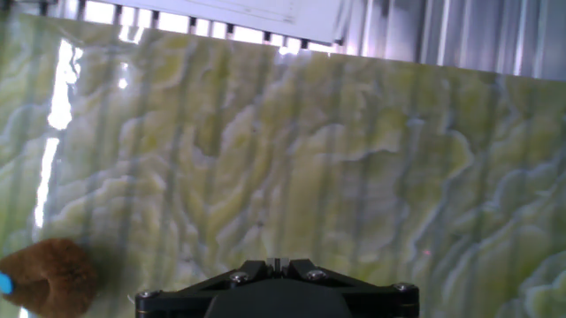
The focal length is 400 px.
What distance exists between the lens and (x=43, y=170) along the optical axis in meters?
0.417

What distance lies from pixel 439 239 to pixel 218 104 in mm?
267

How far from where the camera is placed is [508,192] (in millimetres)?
410

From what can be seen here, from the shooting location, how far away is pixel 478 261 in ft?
1.338

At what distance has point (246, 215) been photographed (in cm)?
41.4

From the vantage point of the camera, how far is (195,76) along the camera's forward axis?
0.419m

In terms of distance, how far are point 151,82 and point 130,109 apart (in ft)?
0.119

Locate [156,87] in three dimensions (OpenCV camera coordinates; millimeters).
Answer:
(-136, -72, 419)

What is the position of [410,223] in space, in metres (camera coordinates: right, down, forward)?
(0.128, 0.069, 0.410)

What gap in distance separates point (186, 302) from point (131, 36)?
0.373 m

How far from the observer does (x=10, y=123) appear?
41.9cm

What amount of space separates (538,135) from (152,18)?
0.418 meters

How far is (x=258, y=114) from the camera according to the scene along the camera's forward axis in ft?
1.368

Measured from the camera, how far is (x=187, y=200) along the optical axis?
415 millimetres

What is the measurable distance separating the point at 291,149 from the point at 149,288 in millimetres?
204

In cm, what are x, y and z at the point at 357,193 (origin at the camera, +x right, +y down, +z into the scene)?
(7.4, 3.9, 41.2)

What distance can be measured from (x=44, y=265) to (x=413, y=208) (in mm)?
360

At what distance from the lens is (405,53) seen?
42.1cm
